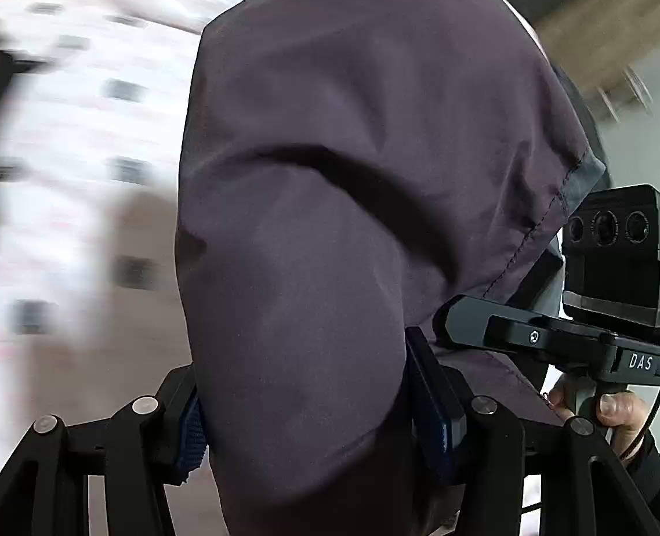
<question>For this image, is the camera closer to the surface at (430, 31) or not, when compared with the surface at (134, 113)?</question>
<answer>yes</answer>
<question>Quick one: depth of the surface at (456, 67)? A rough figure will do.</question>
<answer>11 cm</answer>
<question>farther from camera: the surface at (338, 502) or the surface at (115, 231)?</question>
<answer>the surface at (115, 231)</answer>
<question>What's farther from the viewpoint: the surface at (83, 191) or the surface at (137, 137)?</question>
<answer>the surface at (137, 137)</answer>
